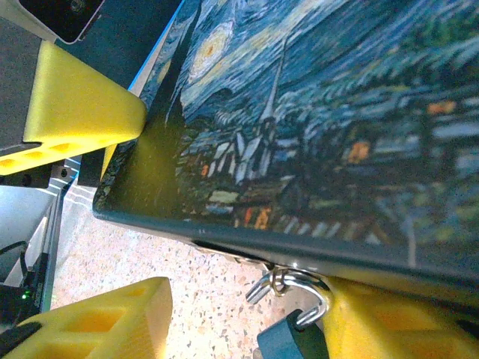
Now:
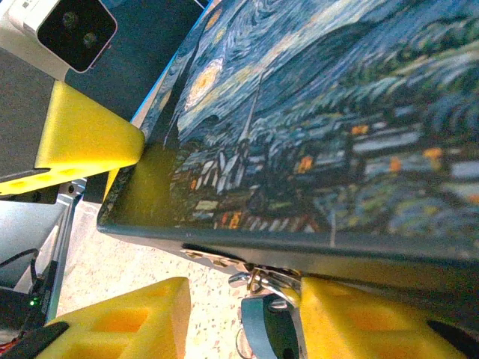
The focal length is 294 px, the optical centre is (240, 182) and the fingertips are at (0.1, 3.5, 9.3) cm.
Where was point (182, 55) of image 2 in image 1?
[181, 20]
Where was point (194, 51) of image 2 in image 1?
[196, 14]
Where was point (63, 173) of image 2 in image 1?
[56, 149]
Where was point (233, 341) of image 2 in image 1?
[241, 329]
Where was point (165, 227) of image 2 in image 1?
[172, 220]
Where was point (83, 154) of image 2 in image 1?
[78, 126]
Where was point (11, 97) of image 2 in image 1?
out of view
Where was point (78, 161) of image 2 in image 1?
[72, 134]
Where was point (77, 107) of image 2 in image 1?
[68, 72]
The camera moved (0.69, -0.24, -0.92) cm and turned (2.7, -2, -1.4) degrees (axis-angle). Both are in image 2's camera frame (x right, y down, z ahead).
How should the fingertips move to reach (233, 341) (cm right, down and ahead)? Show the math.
Same point in image 1: (241, 329)
Lens distortion: small
With the camera's turn undone = (241, 329) rotated by (-2.7, 2, 1.4) degrees = (248, 347)
Parallax in x = 248 − 233 = 15 px
Pixels from centre = 248 − 240 = 8 px
Depth = (focal length × move right − pixels from centre × move ahead) ÷ parallax = (294 × 0.69 − 8 × (-0.92)) ÷ 15 = (202.86 − (-7.36)) ÷ 15 = 210.22 ÷ 15 = 14.0 cm
Right of the camera = (x − centre x) × depth ÷ focal length = (233 − 240) × 14.0 ÷ 294 = -0.3 cm
Down from the camera = (y − centre y) × depth ÷ focal length = (341 − 182) × 14.0 ÷ 294 = 7.6 cm
Offset = (right, down, depth) − fingertips = (-0.3, 7.6, 14.0) − (0.1, 3.5, 9.3) = (-0.4, 4.1, 4.7) cm
Between the fingers? no
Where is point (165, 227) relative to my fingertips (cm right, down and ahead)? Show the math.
Same point in image 1: (172, 220)
Lens distortion: small
With the camera's turn undone = (172, 220) rotated by (-2.7, 2, 1.4) degrees = (181, 232)
Parallax in x = 181 − 165 = 16 px
Pixels from centre = 181 − 240 = -59 px
Depth = (focal length × move right − pixels from centre × move ahead) ÷ parallax = (294 × 0.69 − (-59) × (-0.92)) ÷ 16 = (202.86 − 54.28) ÷ 16 = 148.58 ÷ 16 = 9.3 cm
Right of the camera = (x − centre x) × depth ÷ focal length = (165 − 240) × 9.3 ÷ 294 = -2.4 cm
Down from the camera = (y − centre y) × depth ÷ focal length = (227 − 182) × 9.3 ÷ 294 = 1.4 cm
Offset = (right, down, depth) − fingertips = (-2.4, 1.4, 9.3) − (0.1, 3.5, 9.3) = (-2.5, -2.1, 0.0) cm
Between the fingers? no
